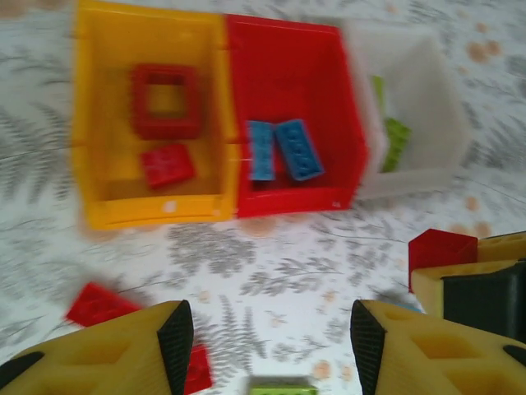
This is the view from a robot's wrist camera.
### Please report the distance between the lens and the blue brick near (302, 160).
roughly 33 centimeters

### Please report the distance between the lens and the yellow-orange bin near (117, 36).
roughly 28 centimeters

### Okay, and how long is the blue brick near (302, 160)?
roughly 7 centimeters

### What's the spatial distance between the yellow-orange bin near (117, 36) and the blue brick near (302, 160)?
roughly 20 centimeters

